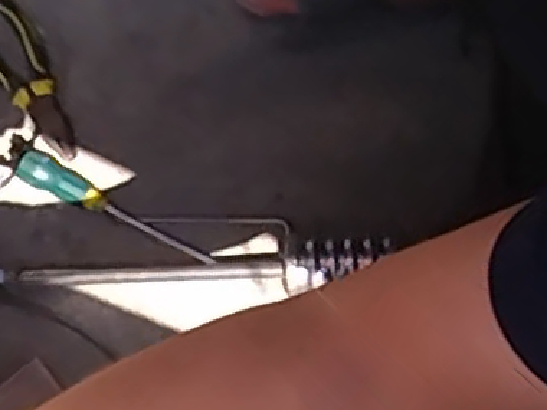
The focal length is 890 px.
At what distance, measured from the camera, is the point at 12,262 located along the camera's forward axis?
0.843m

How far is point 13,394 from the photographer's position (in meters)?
0.800

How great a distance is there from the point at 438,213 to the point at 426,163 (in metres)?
0.050

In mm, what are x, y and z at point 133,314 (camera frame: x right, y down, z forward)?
(-130, 101, 834)

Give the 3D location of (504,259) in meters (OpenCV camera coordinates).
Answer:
(0.078, 0.019, 0.296)

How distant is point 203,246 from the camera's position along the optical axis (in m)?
0.833

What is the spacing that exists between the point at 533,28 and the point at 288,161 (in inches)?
17.38

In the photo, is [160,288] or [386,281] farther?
[160,288]

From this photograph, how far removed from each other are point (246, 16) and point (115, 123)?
0.163 m

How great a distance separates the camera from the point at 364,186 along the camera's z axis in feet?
2.730

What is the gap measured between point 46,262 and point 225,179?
180 mm

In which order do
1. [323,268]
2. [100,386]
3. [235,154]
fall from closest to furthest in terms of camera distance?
[100,386] → [323,268] → [235,154]

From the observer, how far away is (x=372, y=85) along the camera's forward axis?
840 mm

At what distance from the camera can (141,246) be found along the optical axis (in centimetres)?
82.9

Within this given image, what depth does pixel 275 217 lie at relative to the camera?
837 millimetres

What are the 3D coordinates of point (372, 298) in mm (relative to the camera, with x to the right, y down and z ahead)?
(39, 37, 350)

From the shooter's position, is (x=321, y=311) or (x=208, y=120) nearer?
(x=321, y=311)

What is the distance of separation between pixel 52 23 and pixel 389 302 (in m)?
0.650

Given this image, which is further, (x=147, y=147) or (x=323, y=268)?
(x=147, y=147)

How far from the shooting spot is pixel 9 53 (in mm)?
879

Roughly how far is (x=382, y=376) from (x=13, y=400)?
55.7 centimetres

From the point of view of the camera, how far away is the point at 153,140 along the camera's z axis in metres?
0.857

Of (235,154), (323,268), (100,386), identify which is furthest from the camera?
(235,154)
